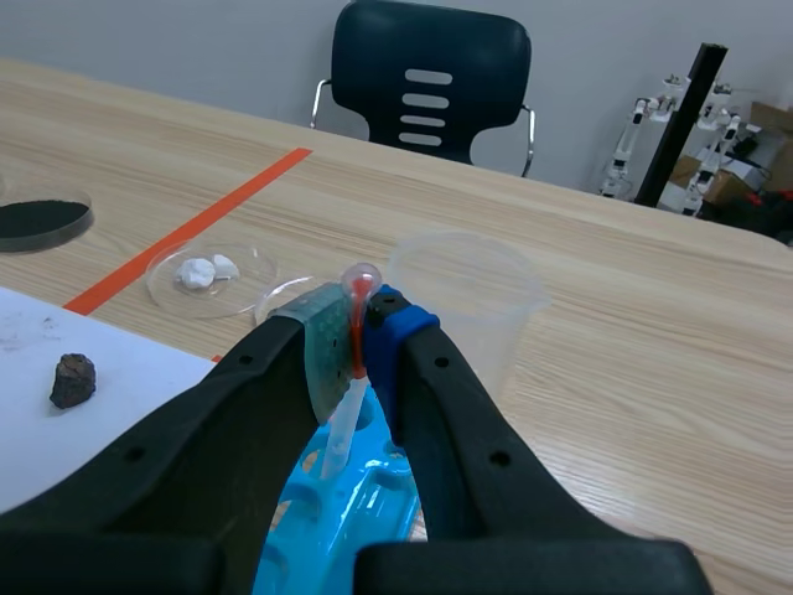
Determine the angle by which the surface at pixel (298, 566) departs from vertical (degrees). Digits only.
87

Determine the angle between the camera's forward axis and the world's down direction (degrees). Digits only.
51

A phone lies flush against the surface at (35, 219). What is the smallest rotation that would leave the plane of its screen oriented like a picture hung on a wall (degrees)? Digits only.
88

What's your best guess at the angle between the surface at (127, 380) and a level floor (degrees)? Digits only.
1

